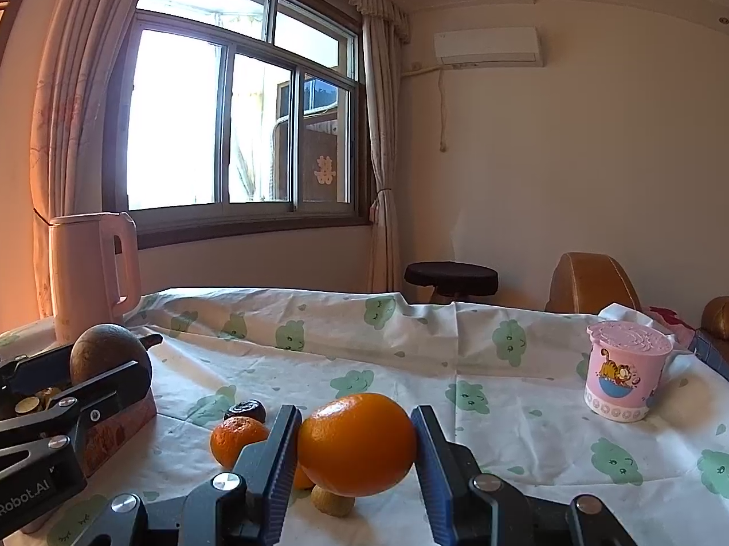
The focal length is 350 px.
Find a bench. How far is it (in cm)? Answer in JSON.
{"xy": [550, 444], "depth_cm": 26.2}
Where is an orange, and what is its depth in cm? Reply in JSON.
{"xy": [358, 444], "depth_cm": 9.7}
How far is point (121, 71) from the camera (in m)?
0.852
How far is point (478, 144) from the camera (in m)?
2.183
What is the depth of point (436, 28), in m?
2.010
